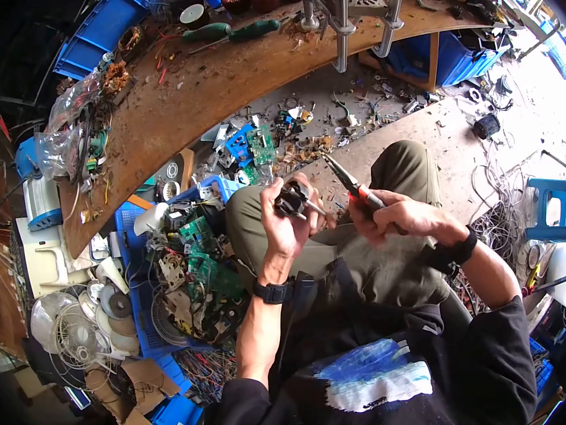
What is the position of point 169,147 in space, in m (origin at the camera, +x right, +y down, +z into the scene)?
(-0.198, -0.113, 0.329)

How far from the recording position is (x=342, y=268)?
413mm

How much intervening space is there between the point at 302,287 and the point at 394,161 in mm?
348

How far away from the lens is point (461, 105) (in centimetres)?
77.5

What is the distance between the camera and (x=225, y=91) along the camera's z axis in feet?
0.959

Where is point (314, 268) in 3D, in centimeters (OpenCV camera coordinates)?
(6.3, 11.4, 42.9)

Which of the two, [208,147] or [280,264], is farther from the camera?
[208,147]

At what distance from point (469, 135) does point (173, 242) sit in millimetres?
1435

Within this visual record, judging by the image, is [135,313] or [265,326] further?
[135,313]

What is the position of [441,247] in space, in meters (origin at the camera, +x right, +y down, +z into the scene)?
(0.262, 0.059, 0.288)

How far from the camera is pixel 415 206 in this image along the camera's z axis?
0.247 meters

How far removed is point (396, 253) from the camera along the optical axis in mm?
380

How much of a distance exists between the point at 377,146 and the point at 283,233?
0.801 meters

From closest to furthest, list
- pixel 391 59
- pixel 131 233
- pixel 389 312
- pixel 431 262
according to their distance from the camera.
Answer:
pixel 431 262
pixel 389 312
pixel 391 59
pixel 131 233

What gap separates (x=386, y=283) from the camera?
14.73 inches

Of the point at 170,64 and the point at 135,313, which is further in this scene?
the point at 135,313

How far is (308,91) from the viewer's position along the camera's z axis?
991mm

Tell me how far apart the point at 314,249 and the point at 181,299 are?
0.444m

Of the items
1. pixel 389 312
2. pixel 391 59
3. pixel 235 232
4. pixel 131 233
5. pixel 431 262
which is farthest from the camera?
pixel 131 233

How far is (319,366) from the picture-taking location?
32.2cm

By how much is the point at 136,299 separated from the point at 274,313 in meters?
0.944

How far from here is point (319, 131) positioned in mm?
967

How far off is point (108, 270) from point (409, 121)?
64.50 inches
